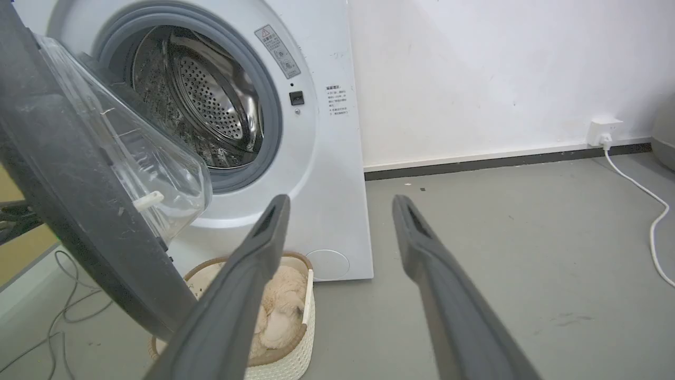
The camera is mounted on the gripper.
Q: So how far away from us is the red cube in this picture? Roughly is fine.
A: I'd need a view that shows the red cube, and this one doesn't.
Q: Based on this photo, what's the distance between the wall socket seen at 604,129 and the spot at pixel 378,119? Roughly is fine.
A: 0.82 metres.
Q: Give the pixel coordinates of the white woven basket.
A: 295,338
